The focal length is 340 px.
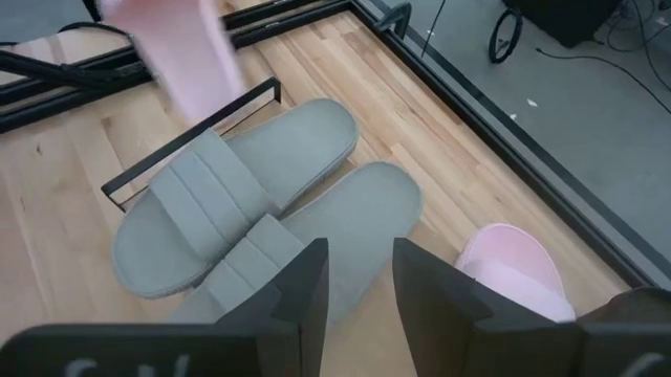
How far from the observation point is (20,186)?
47.0cm

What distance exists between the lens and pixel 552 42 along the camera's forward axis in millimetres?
2147

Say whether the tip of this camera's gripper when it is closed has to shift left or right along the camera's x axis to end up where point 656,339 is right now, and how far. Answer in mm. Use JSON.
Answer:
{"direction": "right", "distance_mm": 24}

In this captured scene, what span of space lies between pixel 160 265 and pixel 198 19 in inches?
9.76

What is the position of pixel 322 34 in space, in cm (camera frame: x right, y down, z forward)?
(-2.1, -31.5, 67.8)

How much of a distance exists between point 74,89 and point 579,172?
2.017m

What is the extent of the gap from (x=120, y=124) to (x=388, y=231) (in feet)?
1.546

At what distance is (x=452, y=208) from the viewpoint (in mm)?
521

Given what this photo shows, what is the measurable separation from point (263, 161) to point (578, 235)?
0.498m

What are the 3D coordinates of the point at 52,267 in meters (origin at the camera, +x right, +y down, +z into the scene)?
(-0.355, 0.097, 0.425)

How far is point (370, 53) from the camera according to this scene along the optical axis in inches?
26.16

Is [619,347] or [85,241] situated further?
[85,241]

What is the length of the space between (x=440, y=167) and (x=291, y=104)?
0.894ft

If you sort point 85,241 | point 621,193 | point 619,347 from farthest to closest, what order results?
point 621,193, point 85,241, point 619,347

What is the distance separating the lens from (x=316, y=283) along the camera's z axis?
0.073 metres

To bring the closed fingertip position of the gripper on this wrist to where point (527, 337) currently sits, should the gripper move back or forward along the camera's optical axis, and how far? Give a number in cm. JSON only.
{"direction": "back", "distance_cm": 6.2}

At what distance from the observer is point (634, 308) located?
375 mm

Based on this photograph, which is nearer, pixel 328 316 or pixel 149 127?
pixel 328 316

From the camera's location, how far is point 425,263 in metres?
0.085

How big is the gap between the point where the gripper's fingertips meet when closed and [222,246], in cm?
17.6

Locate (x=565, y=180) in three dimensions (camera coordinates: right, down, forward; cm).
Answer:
(114.8, -5.0, 165.9)

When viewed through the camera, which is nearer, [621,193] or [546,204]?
[546,204]

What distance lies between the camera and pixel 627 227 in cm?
156.2

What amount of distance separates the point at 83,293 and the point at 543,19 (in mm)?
2637

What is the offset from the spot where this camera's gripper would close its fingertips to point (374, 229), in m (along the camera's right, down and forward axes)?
(0.027, 0.016, 0.193)

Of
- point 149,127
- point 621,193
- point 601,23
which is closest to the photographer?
point 149,127

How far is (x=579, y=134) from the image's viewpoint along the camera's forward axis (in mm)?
1808
